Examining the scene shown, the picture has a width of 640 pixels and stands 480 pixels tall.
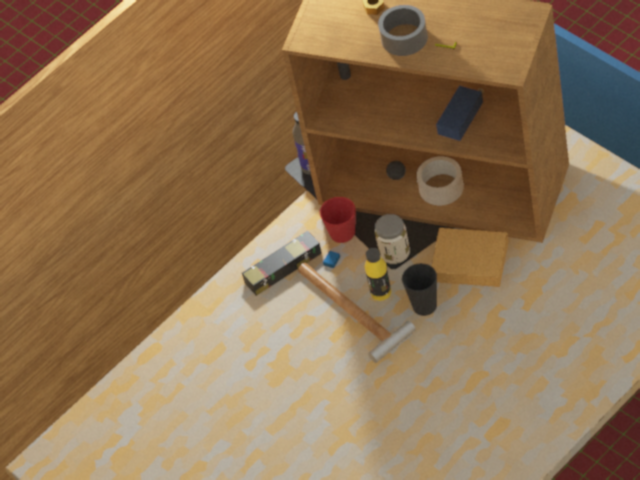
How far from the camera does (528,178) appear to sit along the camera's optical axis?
558.0 cm

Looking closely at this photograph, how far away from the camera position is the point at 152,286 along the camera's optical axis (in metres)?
5.987

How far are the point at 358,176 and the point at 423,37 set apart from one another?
56.1 centimetres

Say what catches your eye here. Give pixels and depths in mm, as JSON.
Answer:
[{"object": "block", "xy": [459, 113], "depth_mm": 5351}, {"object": "box", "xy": [470, 257], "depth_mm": 5445}]

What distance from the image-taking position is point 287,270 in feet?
18.103

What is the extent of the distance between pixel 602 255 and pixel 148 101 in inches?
40.68

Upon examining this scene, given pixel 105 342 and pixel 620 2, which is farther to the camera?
pixel 620 2

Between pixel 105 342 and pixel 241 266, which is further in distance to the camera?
pixel 105 342

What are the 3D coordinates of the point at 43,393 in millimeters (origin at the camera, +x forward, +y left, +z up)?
(5875, 625, -347)

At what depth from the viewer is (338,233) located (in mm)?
5525

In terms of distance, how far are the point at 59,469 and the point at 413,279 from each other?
0.828 metres

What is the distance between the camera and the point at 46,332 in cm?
576.6

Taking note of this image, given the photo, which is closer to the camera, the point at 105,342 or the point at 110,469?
the point at 110,469

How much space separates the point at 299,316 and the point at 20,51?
1.938 m

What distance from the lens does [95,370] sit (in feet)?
19.634

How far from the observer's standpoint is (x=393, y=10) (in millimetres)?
5195

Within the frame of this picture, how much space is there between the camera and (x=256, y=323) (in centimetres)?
546.6

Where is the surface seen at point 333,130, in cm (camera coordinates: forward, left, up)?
(541.5, -2.8, 22.8)
